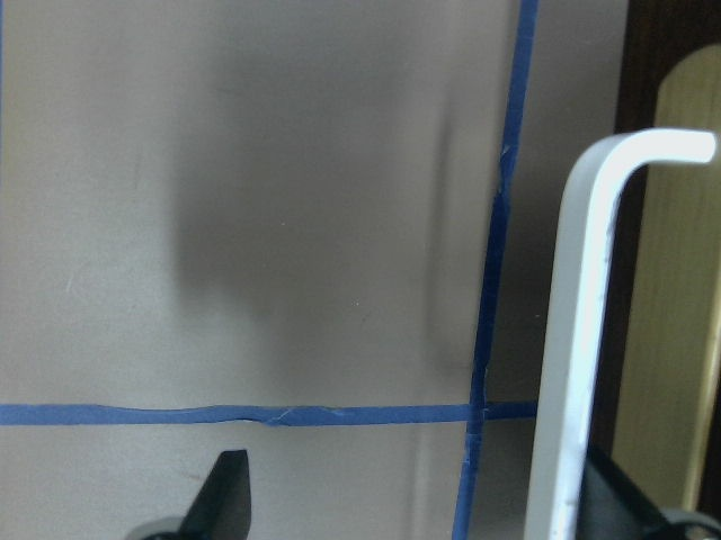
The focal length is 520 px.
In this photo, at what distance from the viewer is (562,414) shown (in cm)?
14.8

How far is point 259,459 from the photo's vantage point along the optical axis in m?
0.271

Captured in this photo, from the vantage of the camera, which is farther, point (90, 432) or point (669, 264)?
point (90, 432)

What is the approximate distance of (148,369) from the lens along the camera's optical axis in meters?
0.251

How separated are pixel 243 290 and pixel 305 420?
7.7 cm

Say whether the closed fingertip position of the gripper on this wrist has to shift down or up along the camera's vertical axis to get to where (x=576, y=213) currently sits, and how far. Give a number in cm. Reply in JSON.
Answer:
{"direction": "up", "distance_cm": 7.5}

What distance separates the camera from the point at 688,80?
0.580 ft

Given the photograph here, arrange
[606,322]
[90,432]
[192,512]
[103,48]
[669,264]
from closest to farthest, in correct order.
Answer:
[192,512] → [669,264] → [606,322] → [103,48] → [90,432]

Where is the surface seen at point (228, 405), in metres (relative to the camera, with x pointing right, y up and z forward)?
(-0.068, -0.067, 0.263)

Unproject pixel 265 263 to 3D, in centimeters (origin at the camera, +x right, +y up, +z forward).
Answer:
(-4.8, 0.4, 25.7)

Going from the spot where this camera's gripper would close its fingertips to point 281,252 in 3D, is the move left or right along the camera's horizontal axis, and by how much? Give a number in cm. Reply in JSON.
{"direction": "left", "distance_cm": 5.3}

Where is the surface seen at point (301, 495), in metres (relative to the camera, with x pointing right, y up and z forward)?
(-0.033, -0.120, 0.280)

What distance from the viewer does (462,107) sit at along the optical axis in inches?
10.66

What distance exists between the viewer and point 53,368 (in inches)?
9.44

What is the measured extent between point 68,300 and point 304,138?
0.132 meters

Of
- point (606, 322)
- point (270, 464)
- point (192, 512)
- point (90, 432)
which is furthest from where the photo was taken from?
point (270, 464)

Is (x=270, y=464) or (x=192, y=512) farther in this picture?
(x=270, y=464)

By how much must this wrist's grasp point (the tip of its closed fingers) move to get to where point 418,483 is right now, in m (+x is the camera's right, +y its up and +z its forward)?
(0.019, -0.063, 0.137)

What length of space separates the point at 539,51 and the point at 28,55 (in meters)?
0.242

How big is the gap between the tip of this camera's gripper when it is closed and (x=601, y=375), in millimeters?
91

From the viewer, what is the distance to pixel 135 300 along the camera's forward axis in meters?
0.244

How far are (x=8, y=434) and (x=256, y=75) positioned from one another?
20.1 centimetres

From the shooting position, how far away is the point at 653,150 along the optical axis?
15.7cm

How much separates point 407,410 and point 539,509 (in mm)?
137

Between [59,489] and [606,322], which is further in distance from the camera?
[59,489]

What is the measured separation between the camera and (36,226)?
0.753 ft

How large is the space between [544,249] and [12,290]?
0.266 m
